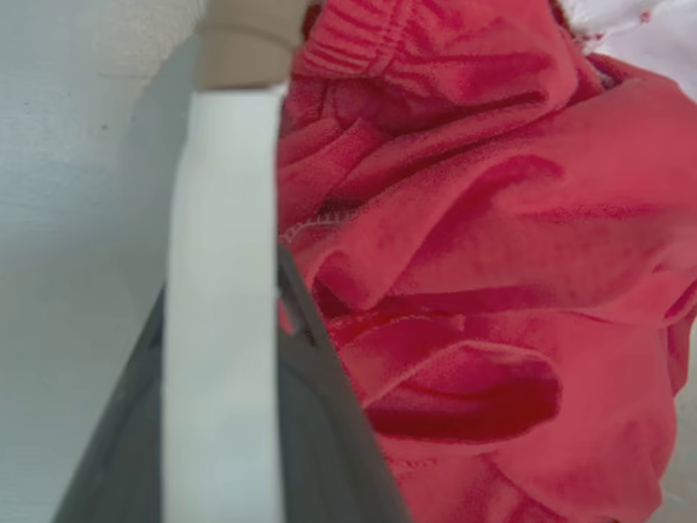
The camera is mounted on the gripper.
Question: If I'm looking through this camera, how far away is the surface at (576, 236)?
Options: 99.2 cm | 26.6 cm | 51.4 cm | 13.8 cm
Answer: 13.8 cm

Question: If I'm looking through this camera, how far away is the surface at (648, 248)?
Options: 14.0 cm | 7.3 cm | 52.1 cm | 27.0 cm
Answer: 14.0 cm

Question: If I'm looking through this camera, how far away is the surface at (323, 184)?
Options: 4.4 cm | 14.9 cm | 8.1 cm
Answer: 14.9 cm

Question: If I'm looking through this camera, how far away is the surface at (442, 477)?
Options: 8.0 cm | 15.1 cm
Answer: 15.1 cm

Question: If I'm looking through this camera, how far away is the surface at (476, 288)?
Options: 6.8 cm | 13.5 cm
Answer: 13.5 cm

